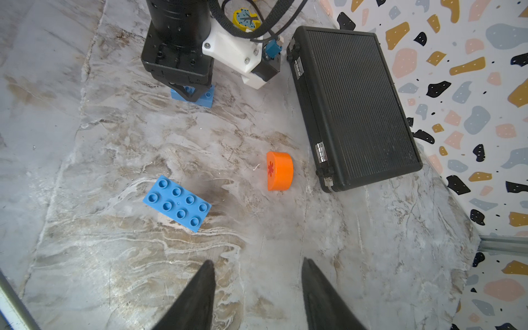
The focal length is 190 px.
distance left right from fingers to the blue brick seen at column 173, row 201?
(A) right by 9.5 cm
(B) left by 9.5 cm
(B) left by 9.5 cm

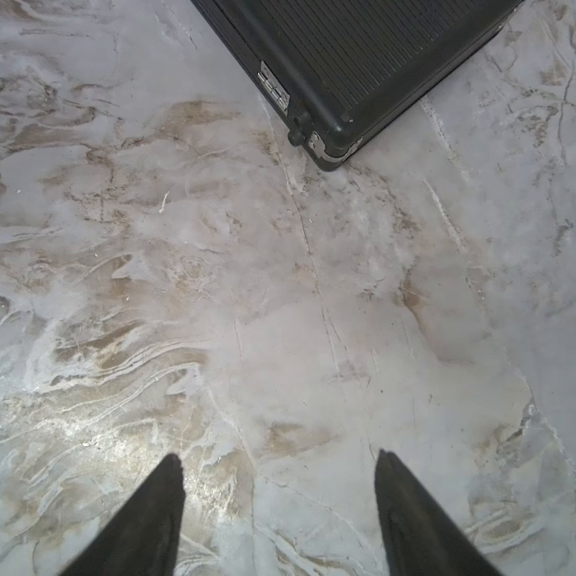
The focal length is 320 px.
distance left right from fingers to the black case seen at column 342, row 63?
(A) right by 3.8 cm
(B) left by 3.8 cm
(A) right by 3.8 cm

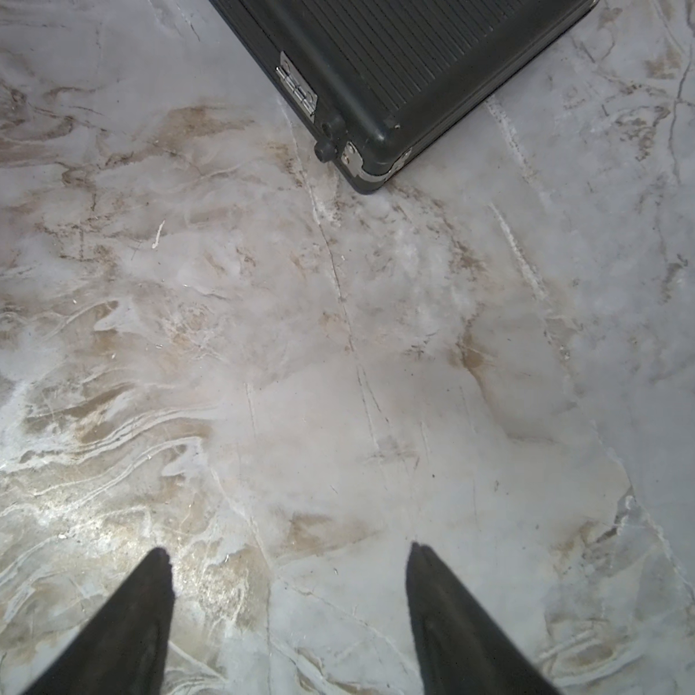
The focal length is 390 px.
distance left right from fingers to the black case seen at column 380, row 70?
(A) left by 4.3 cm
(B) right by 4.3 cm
(B) right by 4.3 cm

